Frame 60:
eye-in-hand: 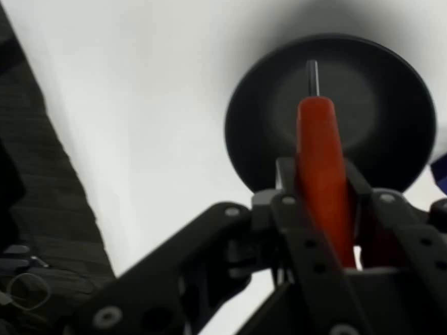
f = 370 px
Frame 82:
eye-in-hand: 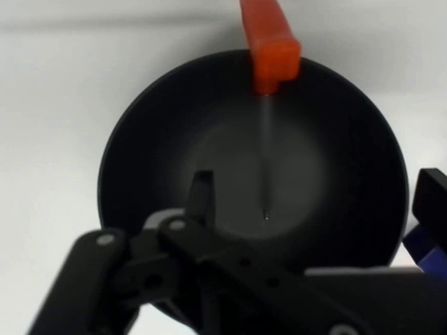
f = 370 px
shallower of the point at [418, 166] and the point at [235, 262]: The point at [235, 262]
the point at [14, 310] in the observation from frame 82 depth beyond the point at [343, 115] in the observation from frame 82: 11.9 cm
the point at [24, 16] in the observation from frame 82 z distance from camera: 27.8 cm
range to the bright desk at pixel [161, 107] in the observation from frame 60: 41.6 cm
